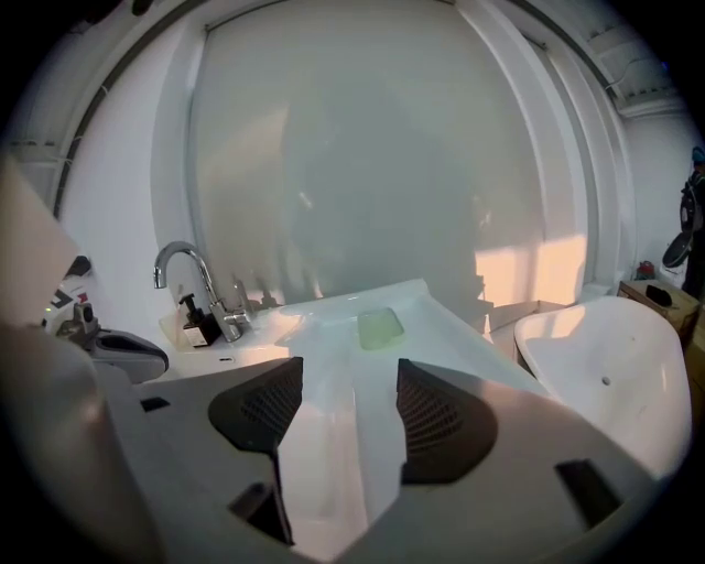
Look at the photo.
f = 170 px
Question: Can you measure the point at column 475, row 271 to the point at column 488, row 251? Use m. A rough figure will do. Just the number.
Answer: 0.10

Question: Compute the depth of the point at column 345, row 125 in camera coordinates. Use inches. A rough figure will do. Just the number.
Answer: 16

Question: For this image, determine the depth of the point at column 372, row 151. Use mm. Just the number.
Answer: 441

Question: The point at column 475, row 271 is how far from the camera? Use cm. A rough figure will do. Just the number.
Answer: 54

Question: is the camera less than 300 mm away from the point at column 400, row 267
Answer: no

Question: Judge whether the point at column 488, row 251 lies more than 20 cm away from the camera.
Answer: yes

